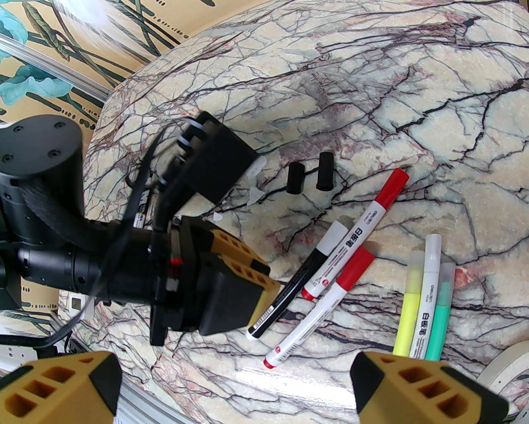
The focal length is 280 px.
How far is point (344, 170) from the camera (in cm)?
25.9
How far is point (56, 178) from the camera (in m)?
0.107
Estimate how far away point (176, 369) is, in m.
0.317
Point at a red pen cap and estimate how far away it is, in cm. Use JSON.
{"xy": [361, 261], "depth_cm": 21.6}
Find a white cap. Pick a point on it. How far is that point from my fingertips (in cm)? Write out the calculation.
Where the fingertips would meet: at (245, 353), depth ≈ 9.0 cm
White cap: at (337, 232), depth ≈ 23.6 cm
Ahead = object depth - fingertip depth = 23.6 - 9.0 = 14.6 cm
Right of the fingertips ≈ 8.5 cm
Down from the fingertips ≈ -3.4 cm
Total distance = √(ahead² + right² + down²) = √(14.6² + 8.5² + (-3.4)²) = 17.2 cm
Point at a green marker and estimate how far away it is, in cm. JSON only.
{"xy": [447, 273], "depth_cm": 16.9}
